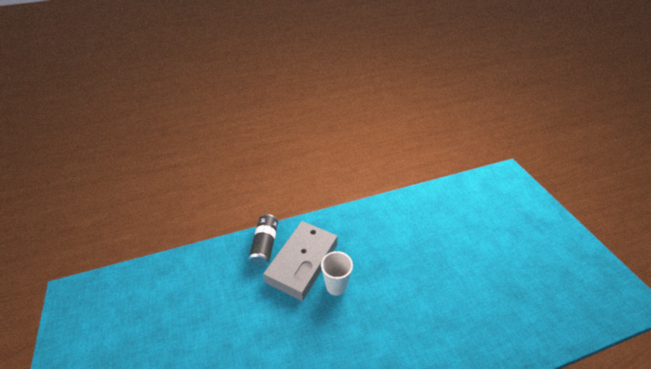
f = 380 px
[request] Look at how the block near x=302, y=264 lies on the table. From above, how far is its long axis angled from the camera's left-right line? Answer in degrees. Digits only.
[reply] 62
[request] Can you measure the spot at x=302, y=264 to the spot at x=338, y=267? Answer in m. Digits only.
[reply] 0.089
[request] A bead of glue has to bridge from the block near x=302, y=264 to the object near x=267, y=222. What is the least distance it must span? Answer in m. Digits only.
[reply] 0.014
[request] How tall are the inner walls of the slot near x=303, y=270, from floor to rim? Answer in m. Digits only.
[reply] 0.006
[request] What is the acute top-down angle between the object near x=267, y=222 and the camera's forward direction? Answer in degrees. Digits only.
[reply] 5
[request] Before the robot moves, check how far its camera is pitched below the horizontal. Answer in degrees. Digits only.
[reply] 45
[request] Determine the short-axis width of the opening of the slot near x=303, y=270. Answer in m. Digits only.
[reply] 0.029
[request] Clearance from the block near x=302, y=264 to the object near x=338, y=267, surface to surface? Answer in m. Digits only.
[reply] 0.023
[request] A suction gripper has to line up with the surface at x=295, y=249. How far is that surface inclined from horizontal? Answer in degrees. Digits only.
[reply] 0
